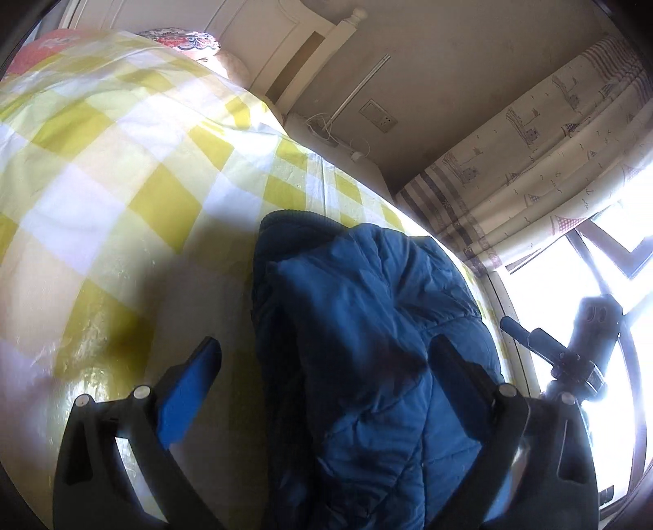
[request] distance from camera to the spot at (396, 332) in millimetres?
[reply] 128 mm
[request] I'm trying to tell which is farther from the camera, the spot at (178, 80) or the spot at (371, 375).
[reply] the spot at (178, 80)
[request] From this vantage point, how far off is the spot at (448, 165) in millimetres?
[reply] 902 mm
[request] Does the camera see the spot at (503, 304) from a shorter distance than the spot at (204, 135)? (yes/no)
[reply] no
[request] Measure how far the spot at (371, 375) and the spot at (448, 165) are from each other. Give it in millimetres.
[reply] 1049 mm
